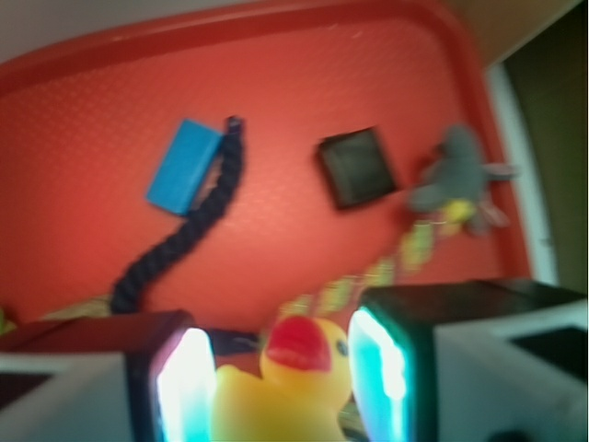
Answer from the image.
> What's the distance from my viewpoint to the blue block? I need it in millimetres.
~216 mm.
> How far should the jaws open to grab the blue block? I need it in millimetres.
~33 mm.
> Estimate the physical length of the blue block from the picture. I need it in millimetres.
~68 mm.
